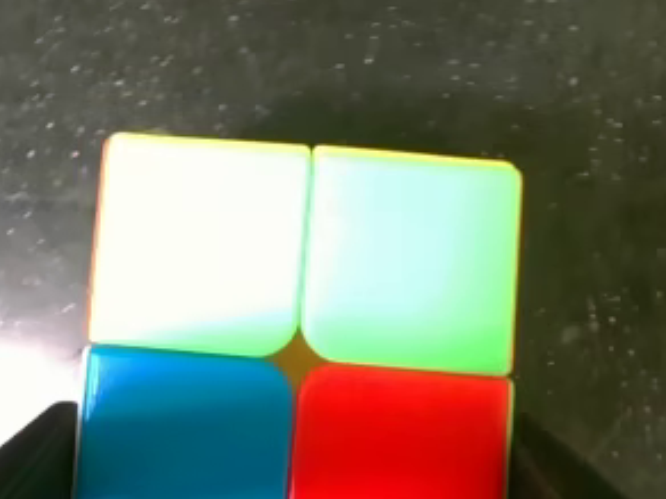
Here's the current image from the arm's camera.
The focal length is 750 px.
the cube @ <304, 354> observed depth (centimetres) ... 9.0
line length the cube @ <304, 354> to the surface at <153, 62> (centimetres) ... 7.5
more remote of the surface at <153, 62> and the surface at <585, 477> ... surface at <153, 62>
distance between the surface at <445, 174> and the surface at <87, 477> (centimetres) ... 5.6
camera depth of the surface at <26, 78> (centimetres) ... 13.7
the surface at <445, 174> distance from viewpoint (centimetres) ... 9.2
viewer distance to the surface at <37, 299> (centimetres) ... 13.6
est. distance the surface at <585, 477> to the surface at <573, 187> (centimetres) ... 6.9
